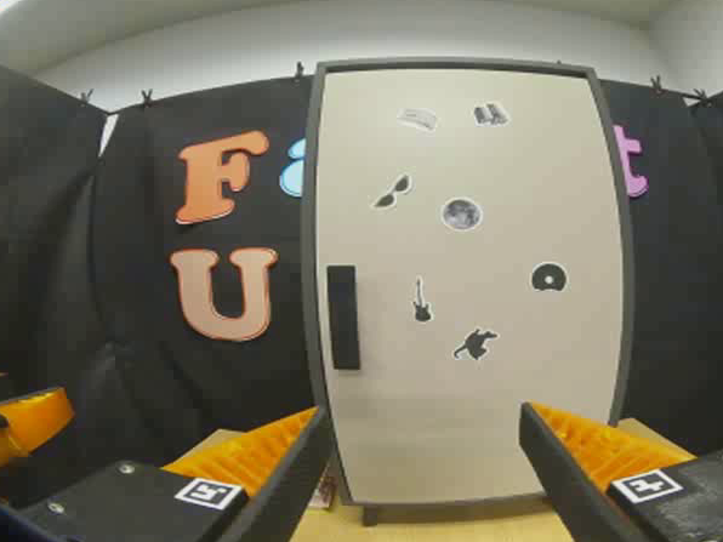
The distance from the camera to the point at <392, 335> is 42 cm.
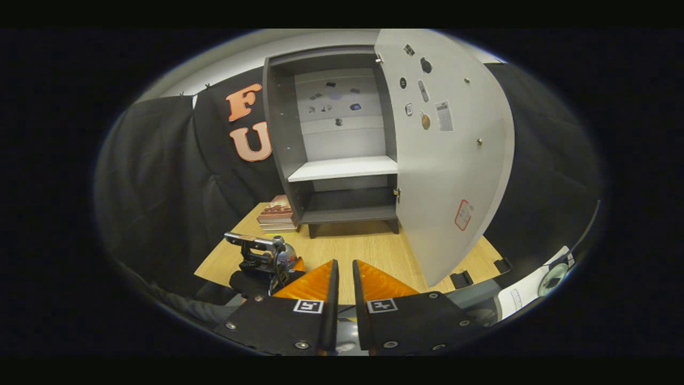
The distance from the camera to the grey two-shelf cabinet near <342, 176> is 54 cm.
